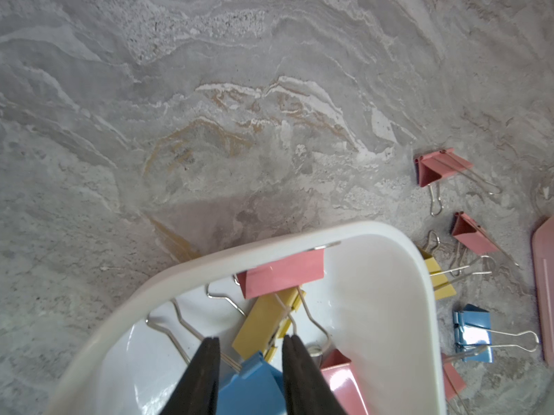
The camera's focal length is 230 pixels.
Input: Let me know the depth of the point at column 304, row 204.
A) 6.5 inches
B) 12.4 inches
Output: A
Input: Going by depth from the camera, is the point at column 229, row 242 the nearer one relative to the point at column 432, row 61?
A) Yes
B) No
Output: A
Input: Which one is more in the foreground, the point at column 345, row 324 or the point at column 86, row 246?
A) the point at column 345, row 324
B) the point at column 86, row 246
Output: B
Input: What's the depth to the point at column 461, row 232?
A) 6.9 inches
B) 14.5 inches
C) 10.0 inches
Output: C
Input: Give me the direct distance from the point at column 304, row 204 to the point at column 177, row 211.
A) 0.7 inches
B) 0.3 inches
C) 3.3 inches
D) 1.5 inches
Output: C
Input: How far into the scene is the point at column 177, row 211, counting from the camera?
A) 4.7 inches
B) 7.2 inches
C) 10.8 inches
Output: A
